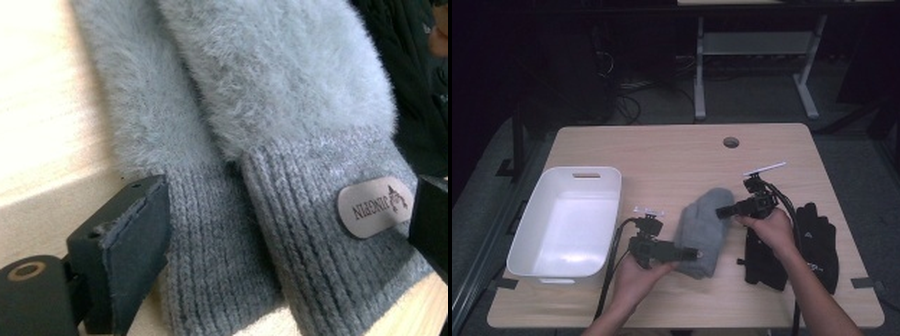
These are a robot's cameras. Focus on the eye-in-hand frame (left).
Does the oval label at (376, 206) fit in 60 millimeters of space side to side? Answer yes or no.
Yes
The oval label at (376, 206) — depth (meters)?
0.109 meters
